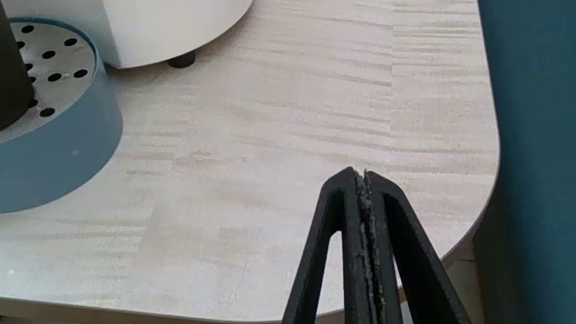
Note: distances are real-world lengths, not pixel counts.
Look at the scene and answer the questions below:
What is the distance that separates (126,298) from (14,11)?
0.691 feet

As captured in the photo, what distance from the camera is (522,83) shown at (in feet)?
2.703

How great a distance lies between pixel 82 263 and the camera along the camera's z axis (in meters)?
0.281

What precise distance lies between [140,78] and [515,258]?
1.665 feet

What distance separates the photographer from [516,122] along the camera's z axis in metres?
0.769

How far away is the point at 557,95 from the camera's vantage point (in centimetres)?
80.0

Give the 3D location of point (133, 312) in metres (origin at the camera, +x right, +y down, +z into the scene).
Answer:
(-0.077, 0.076, 0.261)

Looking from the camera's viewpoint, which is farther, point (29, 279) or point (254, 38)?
point (254, 38)

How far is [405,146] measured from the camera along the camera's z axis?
33.0cm

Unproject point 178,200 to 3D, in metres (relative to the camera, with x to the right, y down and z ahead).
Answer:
(-0.063, 0.023, 0.309)

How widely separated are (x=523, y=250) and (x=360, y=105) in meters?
0.403

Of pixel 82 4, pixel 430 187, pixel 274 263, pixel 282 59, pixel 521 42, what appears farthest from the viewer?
pixel 521 42

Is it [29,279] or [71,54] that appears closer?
[29,279]

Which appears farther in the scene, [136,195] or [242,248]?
[136,195]

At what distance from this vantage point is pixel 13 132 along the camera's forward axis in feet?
0.923

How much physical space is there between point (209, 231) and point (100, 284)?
0.063 metres

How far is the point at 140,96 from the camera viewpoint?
0.373 m

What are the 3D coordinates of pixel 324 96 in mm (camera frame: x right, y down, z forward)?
(26, -44, 366)

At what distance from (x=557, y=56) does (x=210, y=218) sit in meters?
0.779

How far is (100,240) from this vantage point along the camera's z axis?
0.292m

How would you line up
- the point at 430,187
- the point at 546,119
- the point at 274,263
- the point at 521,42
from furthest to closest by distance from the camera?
1. the point at 521,42
2. the point at 546,119
3. the point at 430,187
4. the point at 274,263

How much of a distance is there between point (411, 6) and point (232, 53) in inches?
6.08

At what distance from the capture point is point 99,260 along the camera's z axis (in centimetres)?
28.3
